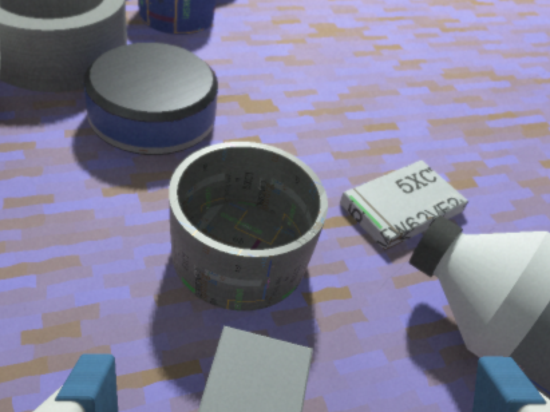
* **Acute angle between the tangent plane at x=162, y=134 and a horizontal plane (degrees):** 90
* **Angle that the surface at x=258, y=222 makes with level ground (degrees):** 0
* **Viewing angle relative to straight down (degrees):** 44
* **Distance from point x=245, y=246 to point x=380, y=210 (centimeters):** 8.6
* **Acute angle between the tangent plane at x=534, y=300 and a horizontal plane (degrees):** 41
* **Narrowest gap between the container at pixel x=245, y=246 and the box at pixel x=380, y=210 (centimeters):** 3.8
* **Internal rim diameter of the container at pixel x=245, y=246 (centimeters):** 7.2
